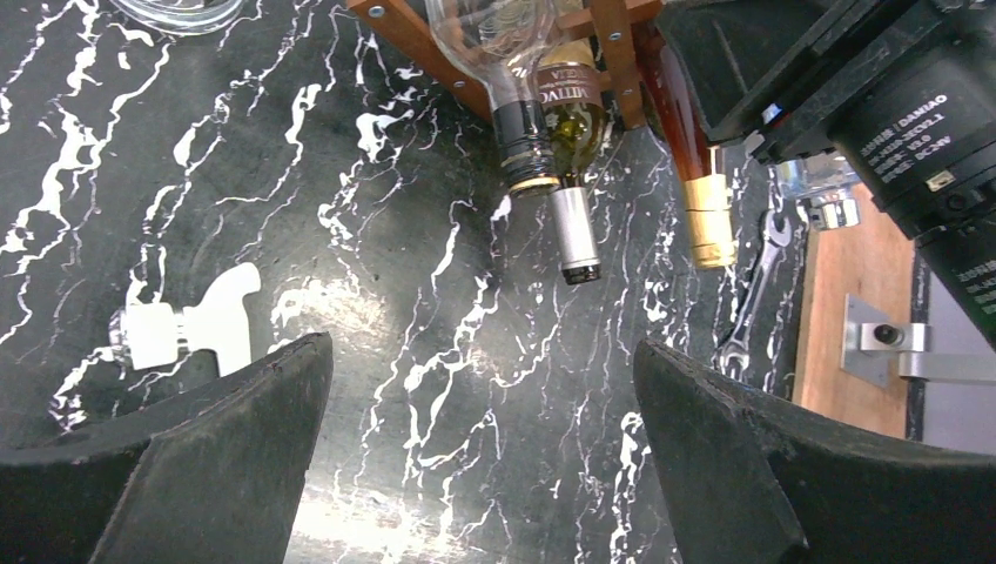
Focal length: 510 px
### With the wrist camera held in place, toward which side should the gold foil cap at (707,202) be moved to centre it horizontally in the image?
left

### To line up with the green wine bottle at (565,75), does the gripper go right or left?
right

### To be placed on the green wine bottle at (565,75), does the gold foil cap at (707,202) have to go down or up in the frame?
up

